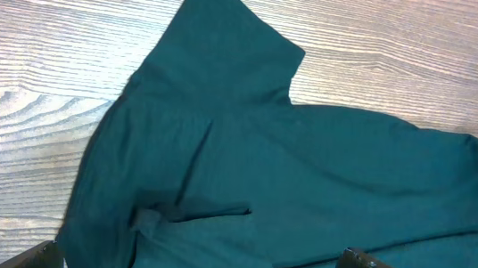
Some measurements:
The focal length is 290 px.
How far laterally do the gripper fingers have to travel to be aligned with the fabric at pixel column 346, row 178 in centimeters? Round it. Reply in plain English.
Looks like 19 cm to the right.

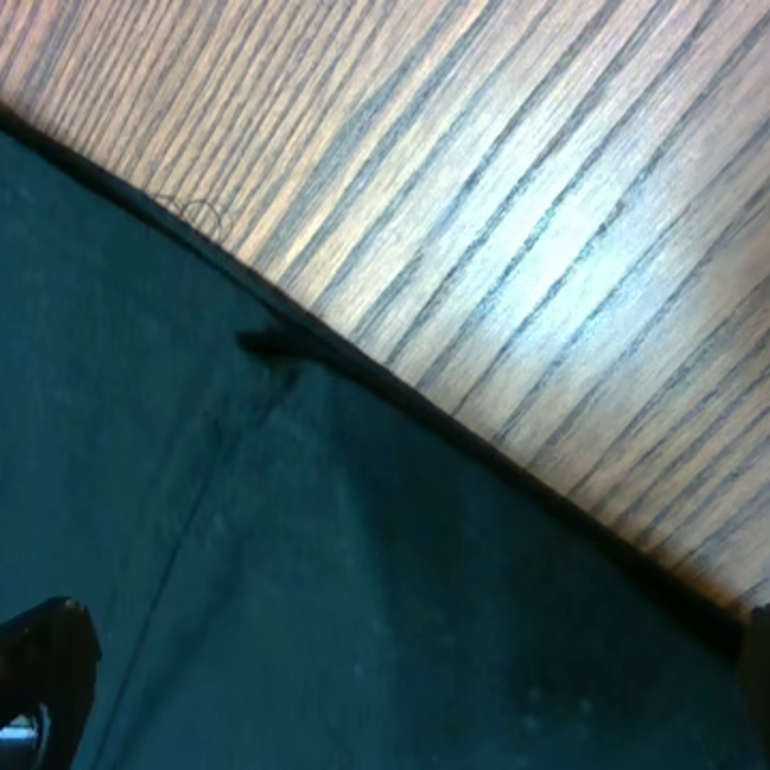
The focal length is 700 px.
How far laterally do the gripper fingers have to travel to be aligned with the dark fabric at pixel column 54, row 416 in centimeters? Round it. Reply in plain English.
Looks like 10 cm to the left.

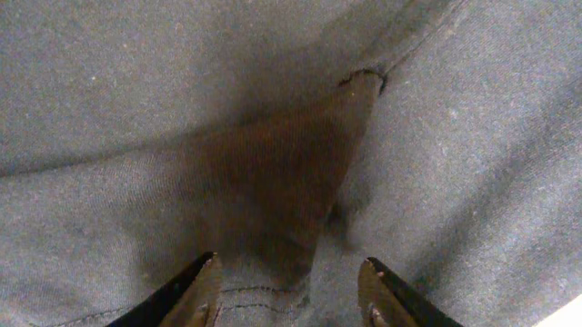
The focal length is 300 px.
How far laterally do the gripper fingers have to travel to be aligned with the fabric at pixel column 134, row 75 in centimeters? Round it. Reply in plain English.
Looks like 5 cm to the left.

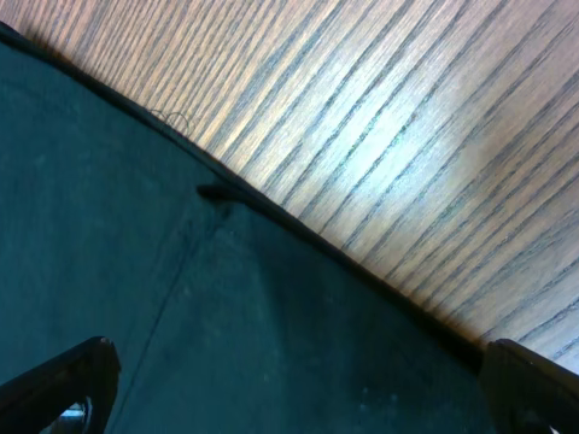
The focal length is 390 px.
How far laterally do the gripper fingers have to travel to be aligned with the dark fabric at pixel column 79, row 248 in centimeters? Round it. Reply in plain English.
Looks like 11 cm to the left.

